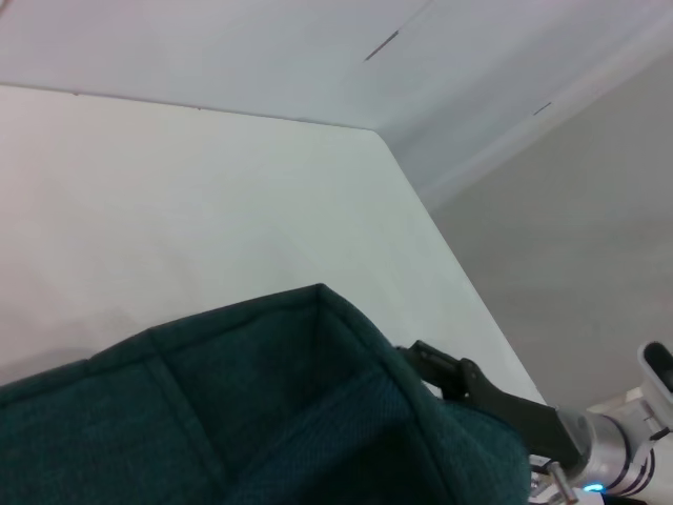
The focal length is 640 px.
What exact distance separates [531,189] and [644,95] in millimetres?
292

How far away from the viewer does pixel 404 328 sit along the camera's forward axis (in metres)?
0.672

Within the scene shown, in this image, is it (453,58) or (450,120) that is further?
(450,120)

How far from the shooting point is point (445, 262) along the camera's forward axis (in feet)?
2.792

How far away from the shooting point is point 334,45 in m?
0.595

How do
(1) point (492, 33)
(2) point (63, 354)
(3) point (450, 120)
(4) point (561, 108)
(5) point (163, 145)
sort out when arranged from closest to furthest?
(2) point (63, 354)
(5) point (163, 145)
(1) point (492, 33)
(3) point (450, 120)
(4) point (561, 108)

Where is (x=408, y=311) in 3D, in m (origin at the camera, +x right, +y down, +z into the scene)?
(0.086, 0.062, 0.700)

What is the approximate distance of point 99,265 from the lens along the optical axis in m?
0.406

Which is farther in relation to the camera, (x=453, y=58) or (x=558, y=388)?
(x=558, y=388)

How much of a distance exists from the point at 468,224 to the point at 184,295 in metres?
1.174

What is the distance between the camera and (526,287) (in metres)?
1.512

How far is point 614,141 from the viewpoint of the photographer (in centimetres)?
137.5

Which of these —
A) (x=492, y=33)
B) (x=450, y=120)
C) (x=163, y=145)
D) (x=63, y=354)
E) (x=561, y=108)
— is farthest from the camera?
(x=561, y=108)

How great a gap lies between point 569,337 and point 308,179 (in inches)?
41.01

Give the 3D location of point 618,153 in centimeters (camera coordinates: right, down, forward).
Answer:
(61.5, -21.8, 137.6)

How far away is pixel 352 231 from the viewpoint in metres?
0.695

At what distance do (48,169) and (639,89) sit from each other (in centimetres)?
126.6

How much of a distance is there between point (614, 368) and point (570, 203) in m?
0.395

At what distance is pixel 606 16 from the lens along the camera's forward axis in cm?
90.3

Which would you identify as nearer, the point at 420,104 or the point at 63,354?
the point at 63,354

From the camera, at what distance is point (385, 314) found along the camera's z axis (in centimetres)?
65.6

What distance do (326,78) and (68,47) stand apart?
0.293 m

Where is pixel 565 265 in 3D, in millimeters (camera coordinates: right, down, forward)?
(536, 23, 1469)
